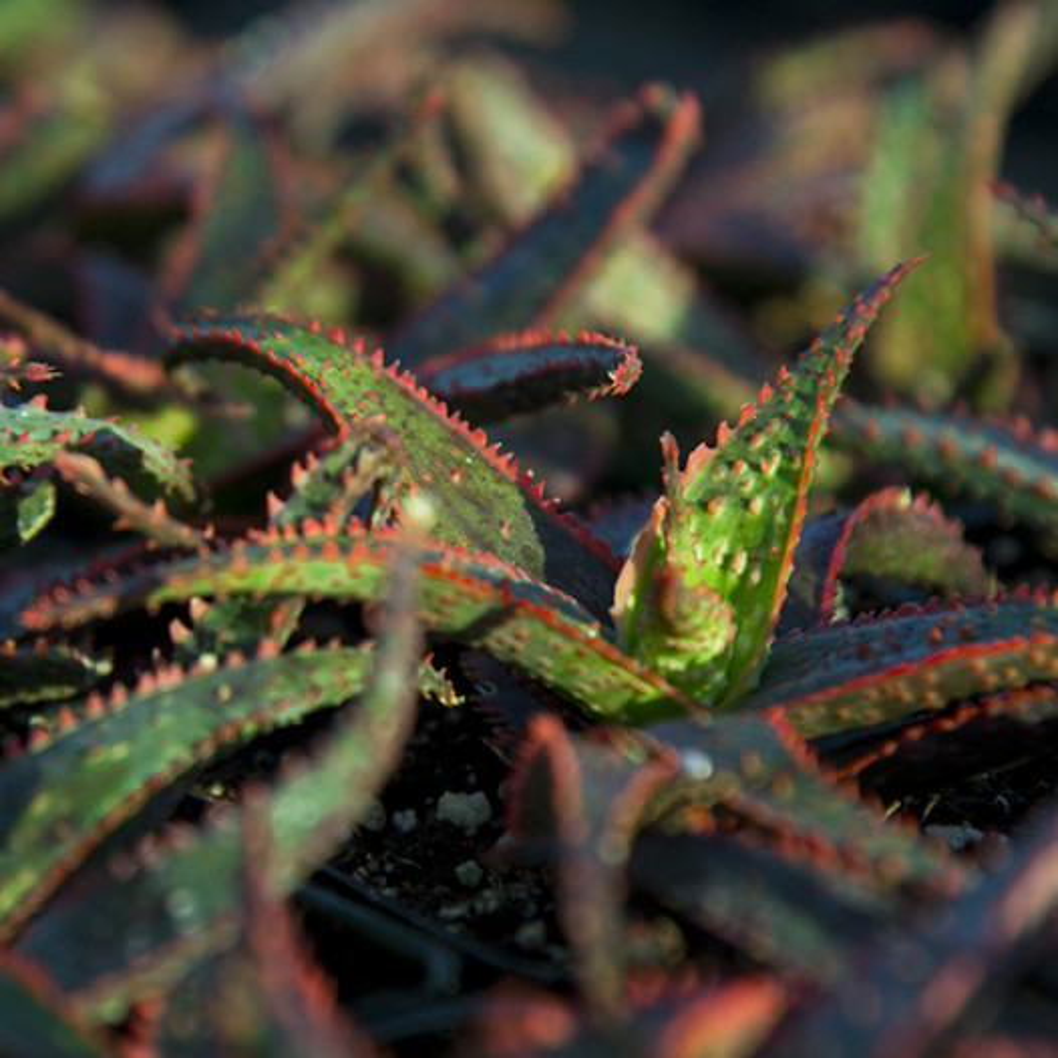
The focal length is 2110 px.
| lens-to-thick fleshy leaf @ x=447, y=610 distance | 190mm |
